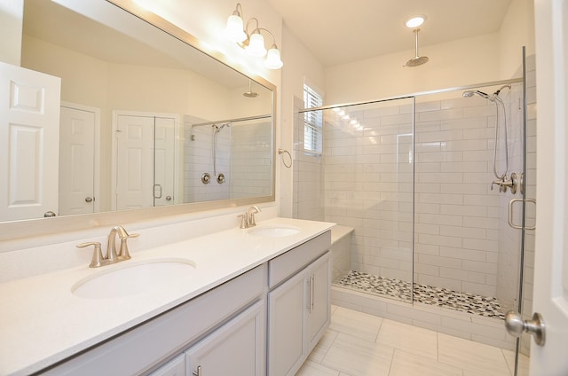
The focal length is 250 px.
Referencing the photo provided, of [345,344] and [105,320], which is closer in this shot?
[105,320]

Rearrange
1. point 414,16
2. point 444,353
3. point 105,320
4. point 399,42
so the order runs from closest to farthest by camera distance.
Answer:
point 105,320, point 444,353, point 414,16, point 399,42

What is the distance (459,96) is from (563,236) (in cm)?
278

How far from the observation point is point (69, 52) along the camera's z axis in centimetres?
95

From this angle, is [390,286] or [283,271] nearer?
[283,271]

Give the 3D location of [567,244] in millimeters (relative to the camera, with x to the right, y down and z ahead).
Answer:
(511, 102, 443)

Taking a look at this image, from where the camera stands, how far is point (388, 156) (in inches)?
111

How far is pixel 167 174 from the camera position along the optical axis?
1326mm

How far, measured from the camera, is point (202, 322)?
2.70 ft

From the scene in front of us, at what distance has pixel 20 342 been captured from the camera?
51cm

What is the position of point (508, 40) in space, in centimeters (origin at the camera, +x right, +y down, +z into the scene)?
(205, -135, 225)

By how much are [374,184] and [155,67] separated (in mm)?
2462

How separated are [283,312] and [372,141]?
2.30 metres

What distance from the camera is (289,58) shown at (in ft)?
8.39

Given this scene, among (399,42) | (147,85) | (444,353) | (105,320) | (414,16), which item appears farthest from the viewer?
(399,42)

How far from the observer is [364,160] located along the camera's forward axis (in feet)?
9.75

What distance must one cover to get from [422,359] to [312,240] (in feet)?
3.80

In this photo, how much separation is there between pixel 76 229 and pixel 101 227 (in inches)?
3.4

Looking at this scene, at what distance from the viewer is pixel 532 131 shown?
50.4 inches

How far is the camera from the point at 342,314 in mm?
2279

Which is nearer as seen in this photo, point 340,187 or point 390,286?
point 390,286

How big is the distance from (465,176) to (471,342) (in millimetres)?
1577

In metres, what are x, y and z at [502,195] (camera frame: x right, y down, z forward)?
(2.12, 0.07, 2.38)
